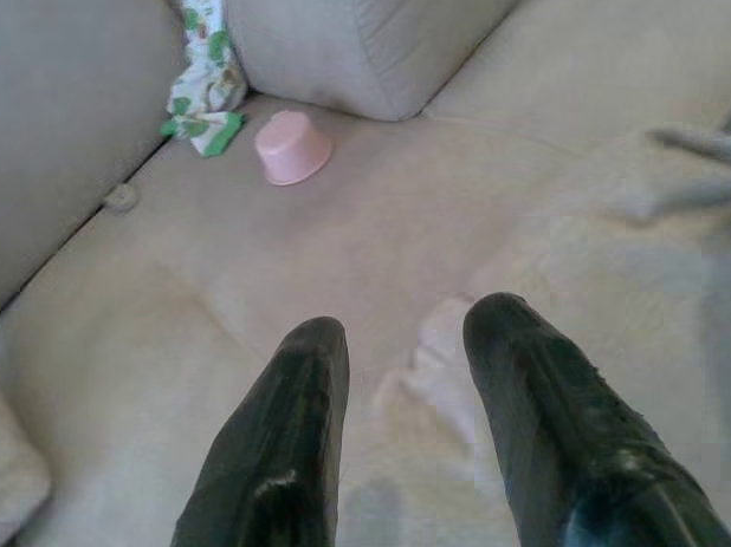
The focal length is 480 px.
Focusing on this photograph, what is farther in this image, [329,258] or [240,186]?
[240,186]

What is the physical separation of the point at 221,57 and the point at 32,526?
54.9cm

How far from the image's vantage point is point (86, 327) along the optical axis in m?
0.528

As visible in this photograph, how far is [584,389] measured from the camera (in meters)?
0.066

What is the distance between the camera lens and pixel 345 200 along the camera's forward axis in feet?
1.435

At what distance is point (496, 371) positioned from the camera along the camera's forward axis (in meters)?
0.086

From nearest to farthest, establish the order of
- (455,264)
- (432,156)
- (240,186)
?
(455,264)
(432,156)
(240,186)

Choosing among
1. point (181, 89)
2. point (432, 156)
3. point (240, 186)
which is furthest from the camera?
point (181, 89)

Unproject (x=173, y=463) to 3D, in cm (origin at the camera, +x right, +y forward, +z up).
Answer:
(-14.7, 36.0, -14.6)

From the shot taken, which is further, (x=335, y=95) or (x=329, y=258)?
(x=335, y=95)

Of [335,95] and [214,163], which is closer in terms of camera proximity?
[335,95]

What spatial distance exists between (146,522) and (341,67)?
418mm

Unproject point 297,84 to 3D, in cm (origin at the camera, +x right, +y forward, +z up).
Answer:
(-7.9, 54.8, 21.8)

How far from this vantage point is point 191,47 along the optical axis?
65.0 centimetres

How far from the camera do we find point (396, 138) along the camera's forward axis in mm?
455

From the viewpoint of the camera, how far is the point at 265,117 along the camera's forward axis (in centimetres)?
60.2

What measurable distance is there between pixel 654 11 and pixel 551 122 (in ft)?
0.450

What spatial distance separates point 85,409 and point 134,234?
23.6cm

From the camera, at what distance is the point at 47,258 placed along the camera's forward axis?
684 millimetres

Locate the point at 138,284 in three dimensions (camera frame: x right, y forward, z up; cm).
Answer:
(-25.2, 52.5, -1.2)

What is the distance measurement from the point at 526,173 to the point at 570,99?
8.0cm

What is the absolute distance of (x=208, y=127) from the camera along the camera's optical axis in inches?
24.30

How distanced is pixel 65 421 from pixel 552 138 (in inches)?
19.86
